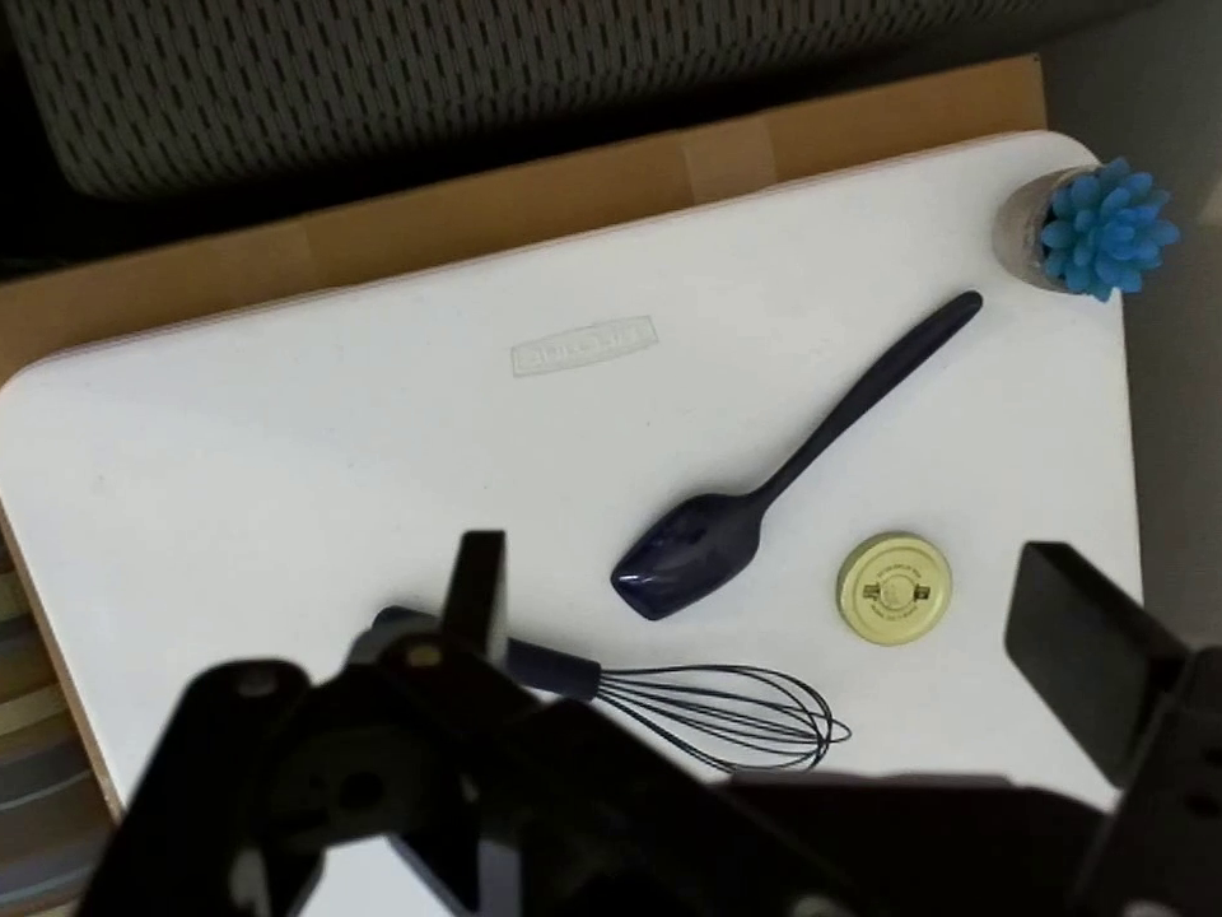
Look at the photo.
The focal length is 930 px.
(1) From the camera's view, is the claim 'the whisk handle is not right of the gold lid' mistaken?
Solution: No
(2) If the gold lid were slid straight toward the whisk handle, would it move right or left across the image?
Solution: Left
